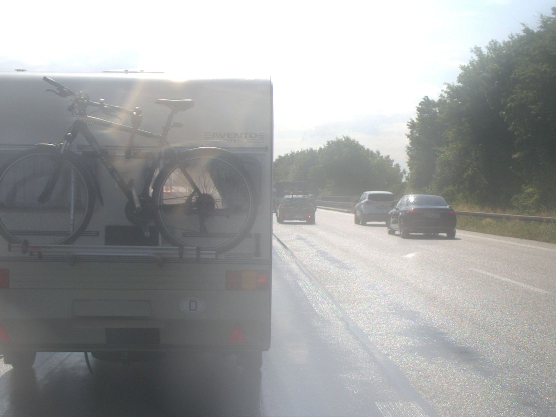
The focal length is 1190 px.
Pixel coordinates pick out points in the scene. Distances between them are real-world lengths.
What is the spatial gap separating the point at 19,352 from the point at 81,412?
0.59 m

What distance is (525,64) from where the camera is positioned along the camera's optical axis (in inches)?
2140

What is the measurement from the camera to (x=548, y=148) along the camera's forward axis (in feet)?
193

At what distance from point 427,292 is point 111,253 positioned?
11068 mm

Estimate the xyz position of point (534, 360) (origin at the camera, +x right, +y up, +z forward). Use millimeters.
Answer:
(2383, -1402, 11111)

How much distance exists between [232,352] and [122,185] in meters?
1.39

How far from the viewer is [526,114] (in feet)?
187

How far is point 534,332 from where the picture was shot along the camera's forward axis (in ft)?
43.1

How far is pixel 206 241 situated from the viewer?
26.4ft

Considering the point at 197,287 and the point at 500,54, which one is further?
the point at 500,54

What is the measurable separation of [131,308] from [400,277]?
13774mm

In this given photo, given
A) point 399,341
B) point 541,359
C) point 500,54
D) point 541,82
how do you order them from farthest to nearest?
point 500,54 → point 541,82 → point 399,341 → point 541,359

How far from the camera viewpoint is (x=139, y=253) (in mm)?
7864

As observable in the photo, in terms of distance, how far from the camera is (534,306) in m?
16.1

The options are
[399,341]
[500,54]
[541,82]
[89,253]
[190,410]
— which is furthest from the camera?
[500,54]

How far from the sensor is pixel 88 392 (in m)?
8.44

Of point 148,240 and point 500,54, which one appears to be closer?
point 148,240

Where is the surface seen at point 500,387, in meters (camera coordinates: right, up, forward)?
(1.75, -1.40, 9.38)

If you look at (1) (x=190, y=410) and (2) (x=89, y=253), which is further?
(1) (x=190, y=410)

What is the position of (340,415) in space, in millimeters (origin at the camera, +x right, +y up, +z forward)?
(420, -1383, 8017)

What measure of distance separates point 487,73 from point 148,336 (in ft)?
196

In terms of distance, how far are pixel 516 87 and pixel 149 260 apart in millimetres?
48473

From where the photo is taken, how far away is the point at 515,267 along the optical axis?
80.7ft
